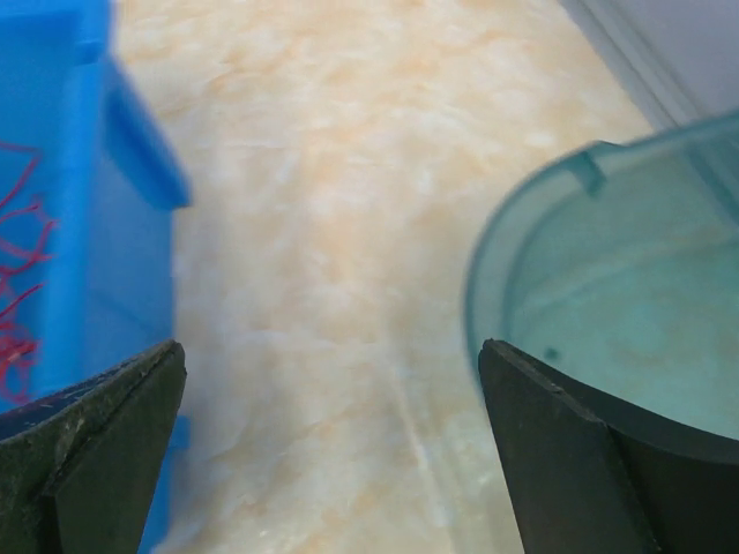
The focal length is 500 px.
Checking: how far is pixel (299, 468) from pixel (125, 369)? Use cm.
14.7
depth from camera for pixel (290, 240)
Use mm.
282
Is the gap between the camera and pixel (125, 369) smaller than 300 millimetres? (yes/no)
yes
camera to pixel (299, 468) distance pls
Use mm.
238
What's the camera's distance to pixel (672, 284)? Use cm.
27.0
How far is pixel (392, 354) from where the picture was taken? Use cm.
25.8
